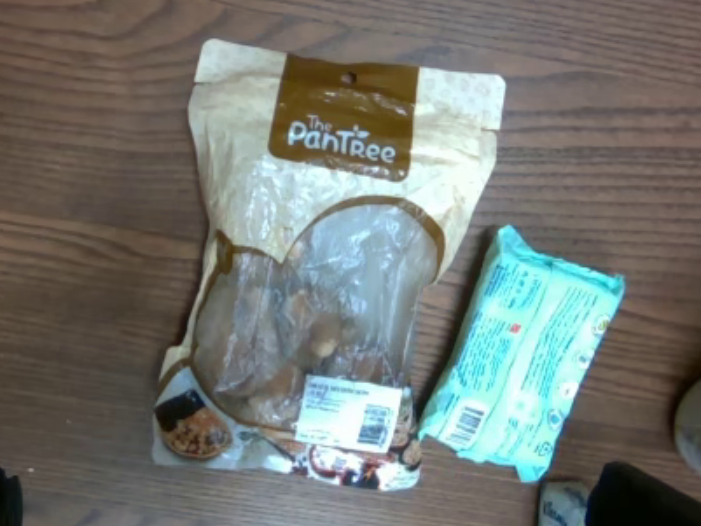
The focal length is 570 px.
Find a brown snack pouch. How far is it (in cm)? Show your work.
Position in the image: (347, 149)
Edges: (299, 472), (350, 65)
Span in the image = √((350 - 299)² + (472 - 65)²) = 410 px
True span ≈ 21.4 cm
Distance = focal length × true span / span in the image = 570 × 21.4 / 410 = 29.8 cm
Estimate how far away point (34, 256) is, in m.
0.31
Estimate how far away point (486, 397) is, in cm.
29.9
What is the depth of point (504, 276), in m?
0.29
